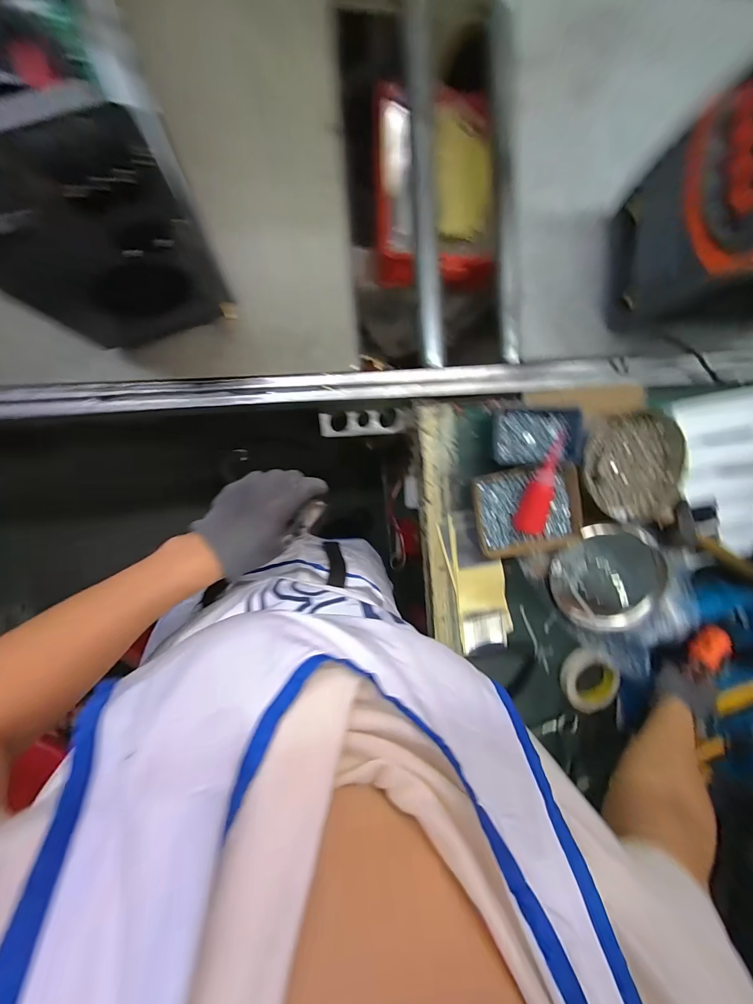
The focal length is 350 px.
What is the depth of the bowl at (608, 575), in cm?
62.6
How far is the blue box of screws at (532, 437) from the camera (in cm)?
58.1
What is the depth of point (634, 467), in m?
0.59
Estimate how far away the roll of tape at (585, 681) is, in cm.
66.6
